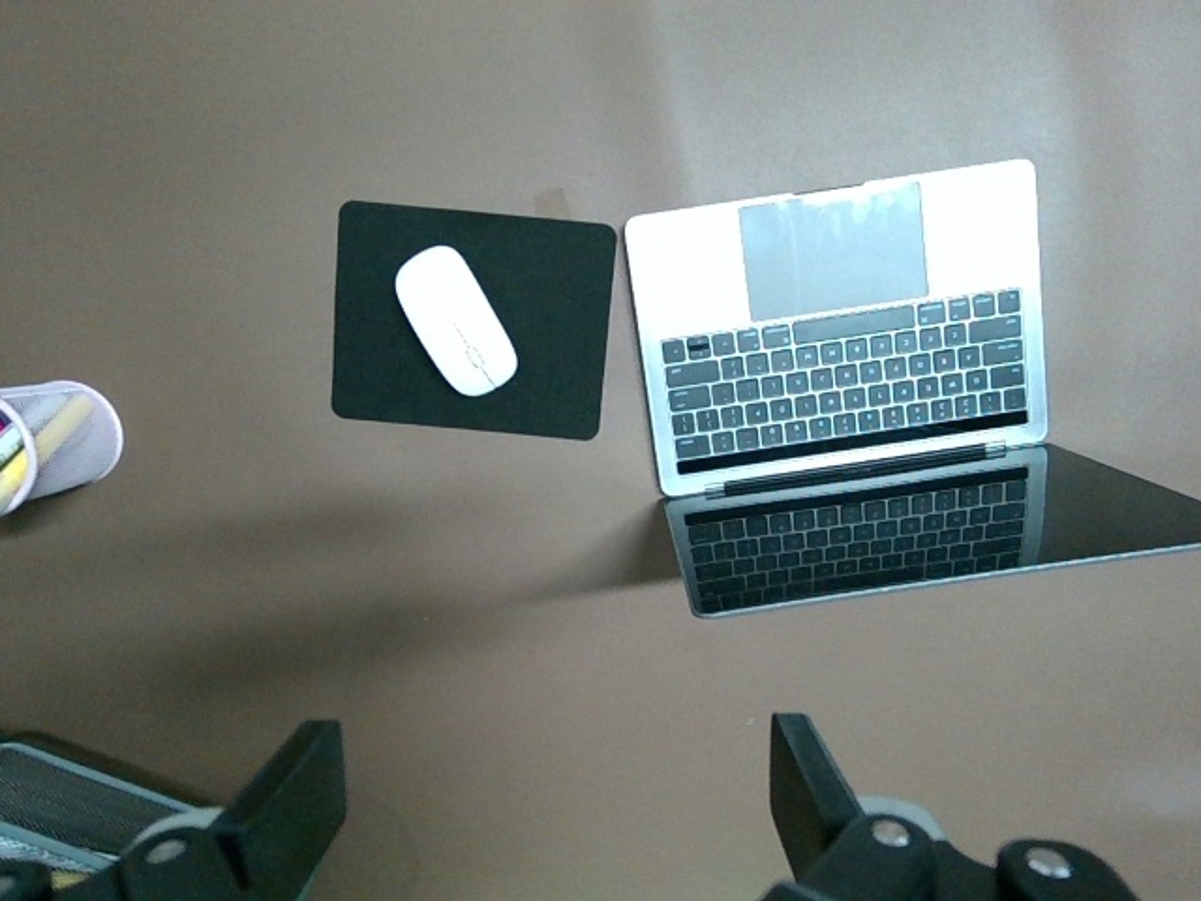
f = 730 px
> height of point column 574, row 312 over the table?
0.0 cm
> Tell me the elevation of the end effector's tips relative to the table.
40.5 cm
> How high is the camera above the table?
55.8 cm
